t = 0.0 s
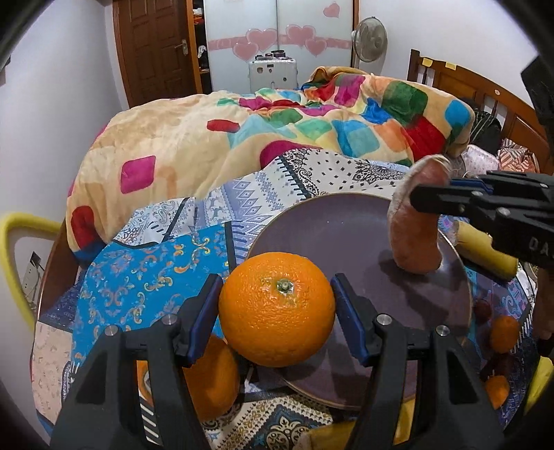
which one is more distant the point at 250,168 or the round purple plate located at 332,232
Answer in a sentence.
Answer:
As for the point at 250,168 and the round purple plate located at 332,232, the farther away is the point at 250,168.
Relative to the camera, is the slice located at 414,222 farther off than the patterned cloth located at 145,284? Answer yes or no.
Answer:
no
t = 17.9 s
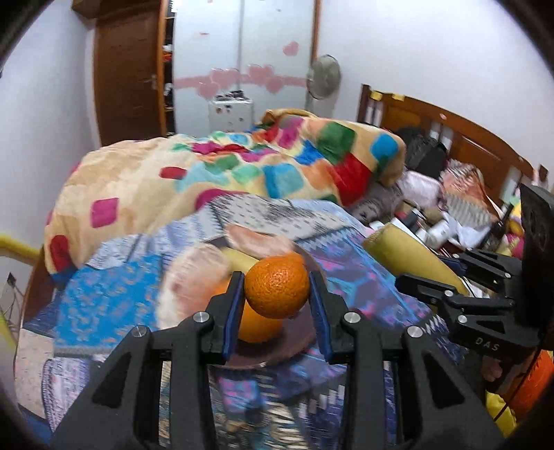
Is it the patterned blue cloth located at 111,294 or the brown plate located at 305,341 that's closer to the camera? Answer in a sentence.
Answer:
The nearer to the camera, of the patterned blue cloth located at 111,294 and the brown plate located at 305,341, is the brown plate.
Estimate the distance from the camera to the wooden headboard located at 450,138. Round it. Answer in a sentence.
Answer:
The wooden headboard located at 450,138 is at a depth of 35 inches.
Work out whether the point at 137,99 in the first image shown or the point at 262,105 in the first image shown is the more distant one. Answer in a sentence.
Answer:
As for the point at 137,99 in the first image shown and the point at 262,105 in the first image shown, the farther away is the point at 137,99 in the first image shown.
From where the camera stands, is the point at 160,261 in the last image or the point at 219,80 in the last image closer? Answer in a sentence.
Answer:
The nearer to the camera, of the point at 160,261 in the last image and the point at 219,80 in the last image, is the point at 160,261 in the last image.
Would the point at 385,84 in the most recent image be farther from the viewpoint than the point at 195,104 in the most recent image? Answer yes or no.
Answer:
no
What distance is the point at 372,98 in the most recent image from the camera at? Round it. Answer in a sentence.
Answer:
The camera sees the point at 372,98 in the most recent image at a depth of 51 inches.
